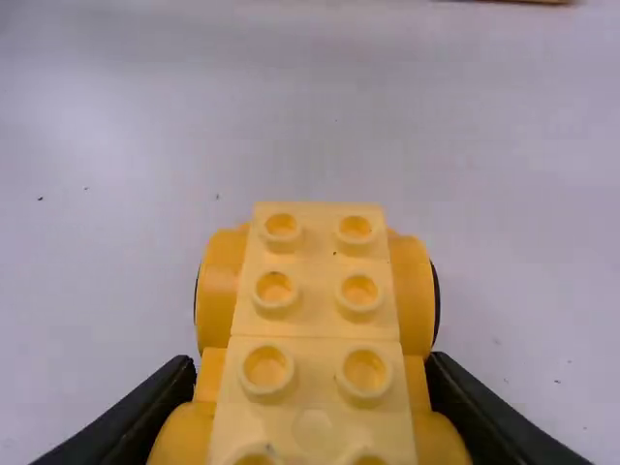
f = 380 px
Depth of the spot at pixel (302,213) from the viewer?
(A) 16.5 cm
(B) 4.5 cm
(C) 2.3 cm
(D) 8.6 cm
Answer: (D)
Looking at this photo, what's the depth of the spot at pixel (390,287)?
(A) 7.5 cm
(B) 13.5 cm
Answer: (A)
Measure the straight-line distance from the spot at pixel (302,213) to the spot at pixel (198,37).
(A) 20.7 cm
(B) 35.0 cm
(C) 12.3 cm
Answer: (A)
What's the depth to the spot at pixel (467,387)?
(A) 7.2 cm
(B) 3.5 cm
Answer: (A)
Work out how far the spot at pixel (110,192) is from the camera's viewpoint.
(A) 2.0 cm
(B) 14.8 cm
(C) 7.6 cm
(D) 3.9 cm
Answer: (B)
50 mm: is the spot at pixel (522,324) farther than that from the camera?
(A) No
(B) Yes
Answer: (B)
